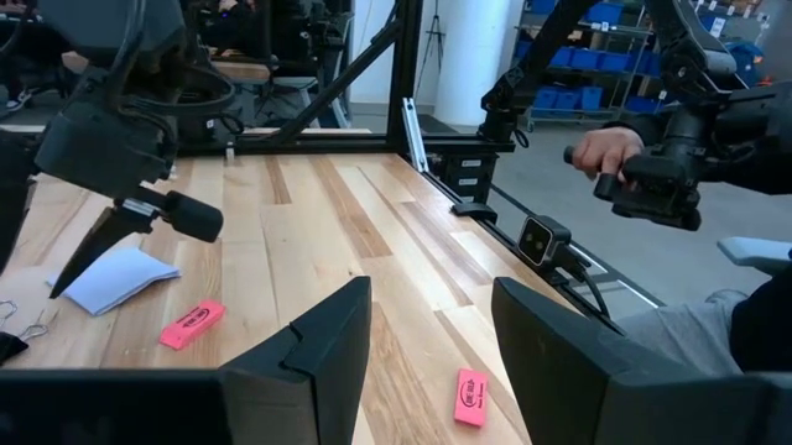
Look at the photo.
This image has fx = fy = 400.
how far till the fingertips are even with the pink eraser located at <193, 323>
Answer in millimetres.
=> In the pointing direction, the distance still to close between the jaws and the pink eraser located at <193, 323> is 166 mm.
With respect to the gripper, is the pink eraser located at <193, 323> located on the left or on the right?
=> The side of the gripper that the pink eraser located at <193, 323> is on is the left.
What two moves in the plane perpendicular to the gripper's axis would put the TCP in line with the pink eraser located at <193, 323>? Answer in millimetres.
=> In gripper coordinates, pointing the fingers straight at the pink eraser located at <193, 323> calls for a shift of 169 mm to the left and 119 mm down.
